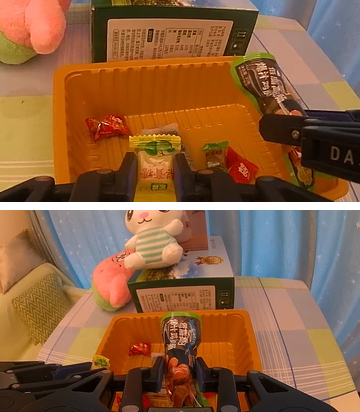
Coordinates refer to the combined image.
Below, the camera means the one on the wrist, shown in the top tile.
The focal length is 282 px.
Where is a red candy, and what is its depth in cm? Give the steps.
Pixel: (106, 125)
Edges: (88, 130), (126, 124)
Apparent size = √((126 − 88)² + (130 − 124)²) = 38 px
Physical size ≈ 4.4 cm
Depth = focal length × physical size ÷ apparent size = 282 × 4.4 ÷ 38 = 32.7 cm
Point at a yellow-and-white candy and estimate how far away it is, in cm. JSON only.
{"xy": [155, 173], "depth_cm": 14.5}
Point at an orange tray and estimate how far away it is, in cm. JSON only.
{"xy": [126, 83], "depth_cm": 32.2}
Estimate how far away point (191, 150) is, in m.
0.323
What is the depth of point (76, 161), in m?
0.243
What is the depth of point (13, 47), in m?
0.341
